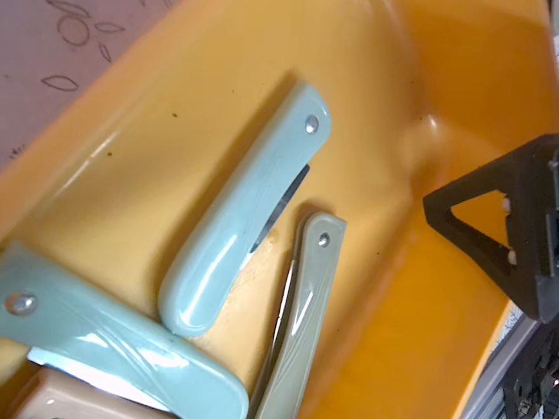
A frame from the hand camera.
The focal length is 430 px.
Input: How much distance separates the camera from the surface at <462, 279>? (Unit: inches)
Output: The camera is 8 in from the surface at <462, 279>.
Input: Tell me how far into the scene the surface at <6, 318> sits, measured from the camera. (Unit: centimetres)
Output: Roughly 14 cm.
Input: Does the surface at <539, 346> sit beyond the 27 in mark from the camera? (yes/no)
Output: No.
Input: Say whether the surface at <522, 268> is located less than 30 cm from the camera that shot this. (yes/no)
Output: Yes.
